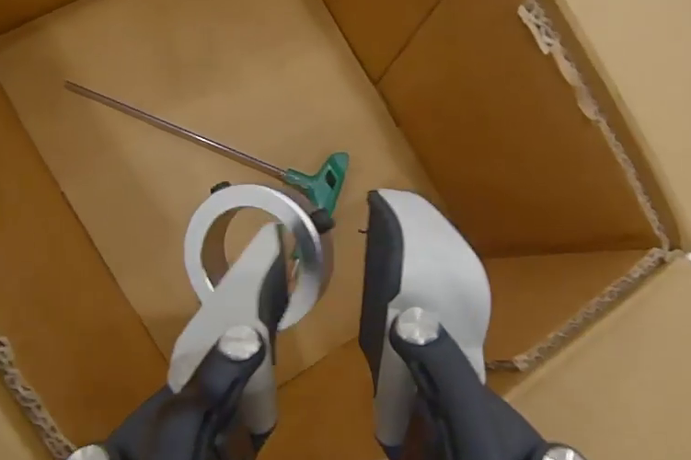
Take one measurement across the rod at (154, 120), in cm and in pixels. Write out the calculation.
Physical size ≈ 14.9 cm
Endpoints: (64, 82), (285, 176)
Apparent size = √((285 − 64)² + (176 − 82)²) = 240 px
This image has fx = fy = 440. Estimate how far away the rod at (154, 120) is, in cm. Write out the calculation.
Distance from the camera = focal length × physical size / apparent size = 440 × 14.9 / 240 = 27.3 cm
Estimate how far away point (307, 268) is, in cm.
13.3
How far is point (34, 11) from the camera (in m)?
0.264
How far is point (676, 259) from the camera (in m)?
0.171
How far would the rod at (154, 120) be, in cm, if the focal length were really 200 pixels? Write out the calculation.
Distance from the camera = focal length × physical size / apparent size = 200 × 14.9 / 240 = 12.4 cm
